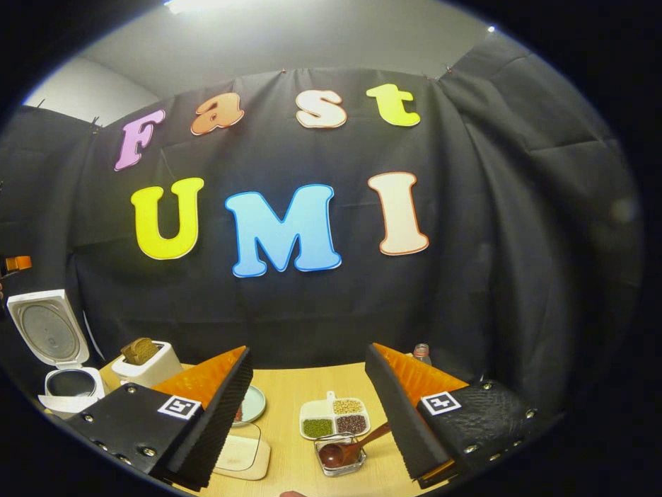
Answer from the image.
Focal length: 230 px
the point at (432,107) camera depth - 75.2 cm
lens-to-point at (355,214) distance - 72.0 cm
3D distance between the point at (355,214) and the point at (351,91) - 64.0 cm
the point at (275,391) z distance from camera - 51.0 cm
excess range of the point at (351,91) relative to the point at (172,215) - 10.6 cm
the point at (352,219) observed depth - 71.9 cm
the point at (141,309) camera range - 61.1 cm
